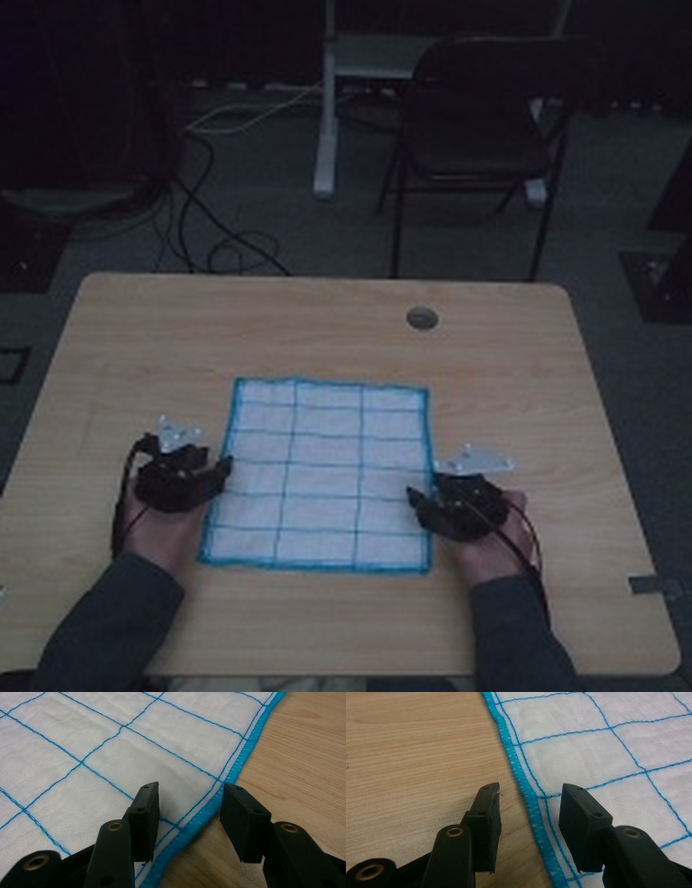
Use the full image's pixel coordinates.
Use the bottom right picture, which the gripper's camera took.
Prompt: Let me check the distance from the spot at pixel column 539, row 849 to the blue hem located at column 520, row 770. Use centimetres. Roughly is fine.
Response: approx. 5 centimetres

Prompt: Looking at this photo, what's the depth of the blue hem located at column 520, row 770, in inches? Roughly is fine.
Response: approx. 5 inches

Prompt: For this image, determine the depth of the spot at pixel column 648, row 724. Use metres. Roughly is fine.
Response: approx. 0.17 metres

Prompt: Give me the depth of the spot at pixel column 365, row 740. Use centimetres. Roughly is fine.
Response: approx. 13 centimetres

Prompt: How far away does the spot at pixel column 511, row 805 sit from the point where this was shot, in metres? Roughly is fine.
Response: approx. 0.12 metres

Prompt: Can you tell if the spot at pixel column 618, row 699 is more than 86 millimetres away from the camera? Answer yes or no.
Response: yes

